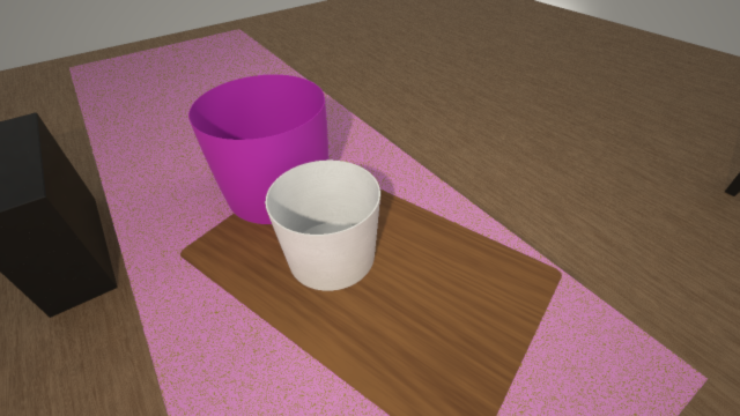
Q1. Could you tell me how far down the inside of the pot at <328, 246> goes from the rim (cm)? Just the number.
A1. 14.5

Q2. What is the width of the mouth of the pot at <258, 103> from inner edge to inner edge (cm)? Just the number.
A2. 25.0

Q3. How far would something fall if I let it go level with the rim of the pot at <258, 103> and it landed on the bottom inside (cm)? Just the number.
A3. 20.5

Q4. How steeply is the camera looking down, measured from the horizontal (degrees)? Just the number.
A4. 43

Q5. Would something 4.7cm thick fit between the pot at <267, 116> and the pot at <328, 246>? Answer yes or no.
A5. no

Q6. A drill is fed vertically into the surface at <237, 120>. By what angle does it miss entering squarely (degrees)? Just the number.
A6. 87

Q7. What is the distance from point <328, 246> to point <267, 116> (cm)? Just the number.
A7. 44.2

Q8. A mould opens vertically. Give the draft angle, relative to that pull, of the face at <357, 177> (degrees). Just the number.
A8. 4

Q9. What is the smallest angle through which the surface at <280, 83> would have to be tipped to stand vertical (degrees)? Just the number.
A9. 1

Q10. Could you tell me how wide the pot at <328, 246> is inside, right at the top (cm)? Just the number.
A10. 18.0

